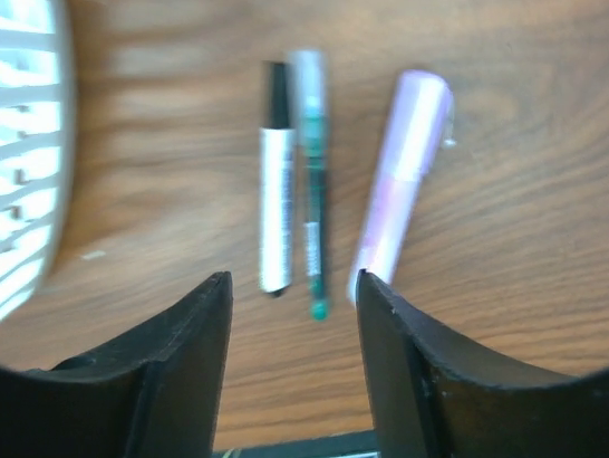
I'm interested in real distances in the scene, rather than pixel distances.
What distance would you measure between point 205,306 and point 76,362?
38 mm

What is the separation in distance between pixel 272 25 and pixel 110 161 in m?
0.114

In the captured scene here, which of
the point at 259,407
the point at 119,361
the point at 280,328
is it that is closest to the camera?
the point at 119,361

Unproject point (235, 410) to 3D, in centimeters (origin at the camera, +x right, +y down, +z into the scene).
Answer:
(-4.6, 12.0, 28.9)

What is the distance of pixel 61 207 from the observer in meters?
0.238

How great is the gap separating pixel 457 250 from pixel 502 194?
3.6 centimetres

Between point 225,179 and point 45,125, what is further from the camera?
point 225,179

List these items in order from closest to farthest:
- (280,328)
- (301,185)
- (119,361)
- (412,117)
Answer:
(119,361) → (412,117) → (301,185) → (280,328)

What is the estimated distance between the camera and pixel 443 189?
0.220 meters

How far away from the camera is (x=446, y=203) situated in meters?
0.222

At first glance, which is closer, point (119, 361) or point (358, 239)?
point (119, 361)

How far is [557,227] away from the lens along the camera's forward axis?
0.219 m

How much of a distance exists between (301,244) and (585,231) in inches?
5.62

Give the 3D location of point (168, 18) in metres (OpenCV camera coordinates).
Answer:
(-0.065, -0.101, 0.208)

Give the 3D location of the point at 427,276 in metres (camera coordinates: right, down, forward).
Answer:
(0.066, 0.026, 0.238)

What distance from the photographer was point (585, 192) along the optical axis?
0.695 feet

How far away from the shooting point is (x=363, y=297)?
5.32 inches

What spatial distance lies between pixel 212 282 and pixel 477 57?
0.155 metres

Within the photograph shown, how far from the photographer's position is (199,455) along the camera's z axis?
0.335ft

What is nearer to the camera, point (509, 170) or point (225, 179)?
point (509, 170)

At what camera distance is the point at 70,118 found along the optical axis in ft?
0.712

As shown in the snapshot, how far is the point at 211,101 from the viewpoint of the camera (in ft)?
0.720

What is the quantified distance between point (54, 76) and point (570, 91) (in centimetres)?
23.4
